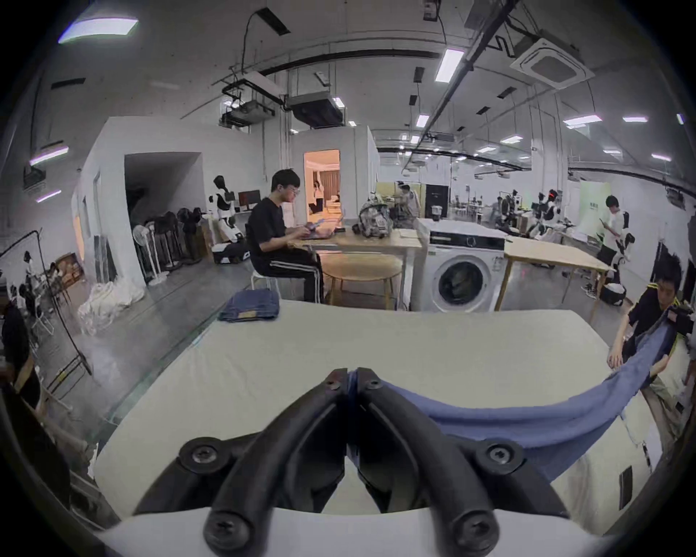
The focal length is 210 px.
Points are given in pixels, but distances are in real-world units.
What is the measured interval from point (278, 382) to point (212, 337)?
0.375 metres

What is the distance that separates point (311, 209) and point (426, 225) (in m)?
5.916

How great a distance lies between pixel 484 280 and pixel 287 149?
617.0cm

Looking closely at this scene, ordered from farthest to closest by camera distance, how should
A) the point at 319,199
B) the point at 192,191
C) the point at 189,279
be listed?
the point at 319,199
the point at 192,191
the point at 189,279

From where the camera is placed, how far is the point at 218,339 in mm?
689

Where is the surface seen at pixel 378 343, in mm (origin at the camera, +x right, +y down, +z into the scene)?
(111, 236, 727)

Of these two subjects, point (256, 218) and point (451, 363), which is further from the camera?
point (256, 218)

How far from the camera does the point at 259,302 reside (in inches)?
35.51

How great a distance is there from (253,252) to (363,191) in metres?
5.057

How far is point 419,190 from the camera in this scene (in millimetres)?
7012

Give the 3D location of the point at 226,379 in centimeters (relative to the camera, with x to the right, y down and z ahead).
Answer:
(-38.4, 31.4, 52.7)

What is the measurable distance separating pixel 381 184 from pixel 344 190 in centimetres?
178.4

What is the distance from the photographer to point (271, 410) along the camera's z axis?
45.4 cm

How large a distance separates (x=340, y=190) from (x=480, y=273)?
538.8cm

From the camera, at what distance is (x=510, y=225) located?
5.079 metres

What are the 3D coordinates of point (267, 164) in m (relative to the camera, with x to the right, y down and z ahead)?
(-2.313, -3.293, 5.059)

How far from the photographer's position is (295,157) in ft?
18.247

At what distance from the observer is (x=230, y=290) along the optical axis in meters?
2.466

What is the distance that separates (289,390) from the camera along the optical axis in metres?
0.526

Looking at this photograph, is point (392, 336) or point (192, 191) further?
point (192, 191)

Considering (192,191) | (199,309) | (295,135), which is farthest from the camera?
(295,135)

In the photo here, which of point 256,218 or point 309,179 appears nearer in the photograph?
point 256,218

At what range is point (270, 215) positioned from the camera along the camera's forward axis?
143.9 cm
